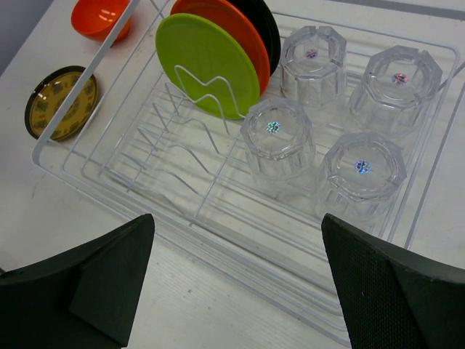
1. Which is farther from the tips of the gripper's fingers, the dish rack at (149, 153) or the black plate at (257, 16)?
The dish rack
2. Which horizontal direction, as seen in the wrist camera image, should the lime green plate at (189, 41) be moved so it's aligned with the gripper?
Right
3. To land on the lime green plate at (189, 41), should the dish rack at (149, 153) move up or down on screen?
Up
